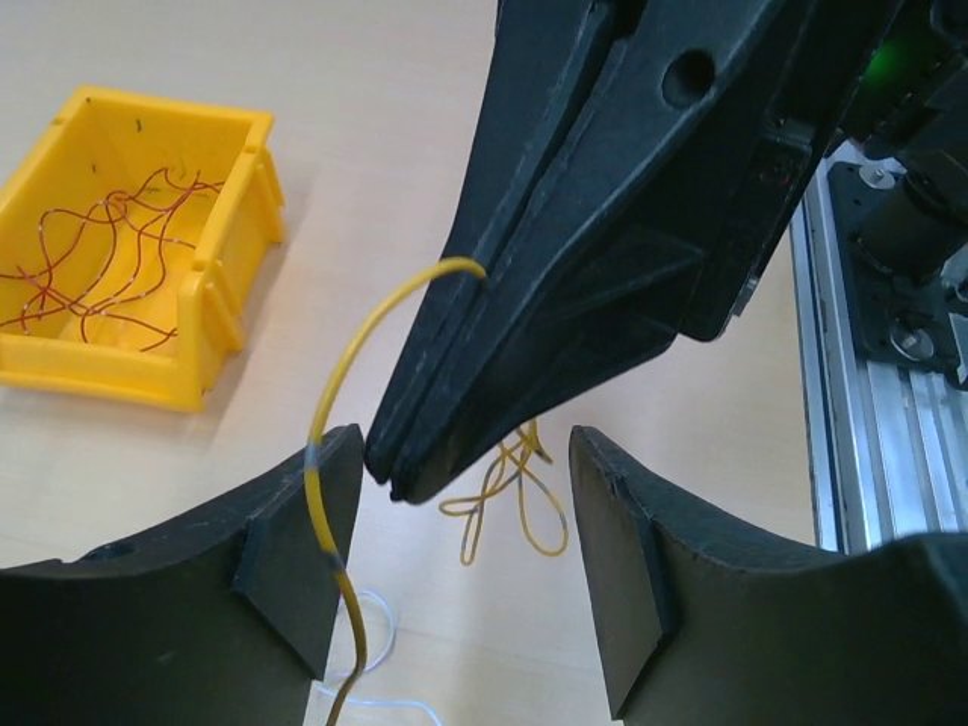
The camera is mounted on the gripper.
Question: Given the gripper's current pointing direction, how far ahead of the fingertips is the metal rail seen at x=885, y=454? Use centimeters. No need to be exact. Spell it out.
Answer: Eleven centimetres

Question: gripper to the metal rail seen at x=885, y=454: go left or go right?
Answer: Right

